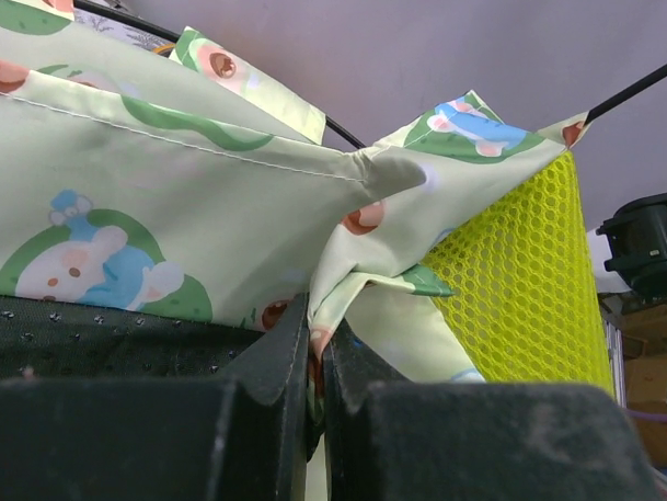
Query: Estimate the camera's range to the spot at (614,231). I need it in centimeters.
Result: 47
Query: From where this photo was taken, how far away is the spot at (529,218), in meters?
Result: 0.18
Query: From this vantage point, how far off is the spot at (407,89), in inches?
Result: 28
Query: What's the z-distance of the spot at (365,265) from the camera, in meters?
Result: 0.13
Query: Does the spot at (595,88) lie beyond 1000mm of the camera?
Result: No
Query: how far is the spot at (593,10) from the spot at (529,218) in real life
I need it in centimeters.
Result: 52
